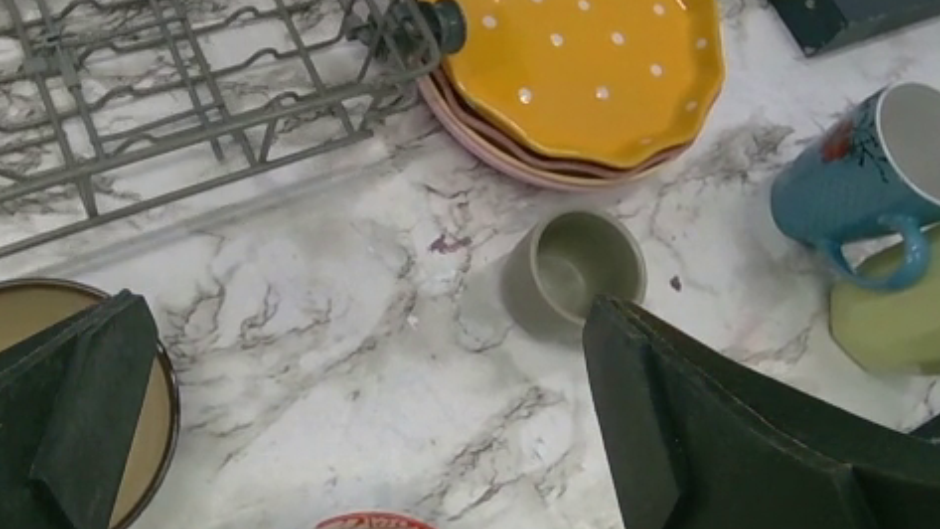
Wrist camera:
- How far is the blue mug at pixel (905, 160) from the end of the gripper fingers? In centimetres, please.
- approx. 41.8 centimetres
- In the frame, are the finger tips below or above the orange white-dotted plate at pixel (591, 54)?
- below
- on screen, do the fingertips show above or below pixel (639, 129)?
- below
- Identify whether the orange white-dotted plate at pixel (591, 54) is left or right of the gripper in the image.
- right
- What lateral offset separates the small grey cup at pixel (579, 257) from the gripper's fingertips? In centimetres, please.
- 10.7 centimetres right
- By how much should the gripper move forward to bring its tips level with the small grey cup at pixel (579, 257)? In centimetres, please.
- approx. 18.4 centimetres
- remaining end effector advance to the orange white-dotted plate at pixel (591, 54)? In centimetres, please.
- approx. 28.8 centimetres
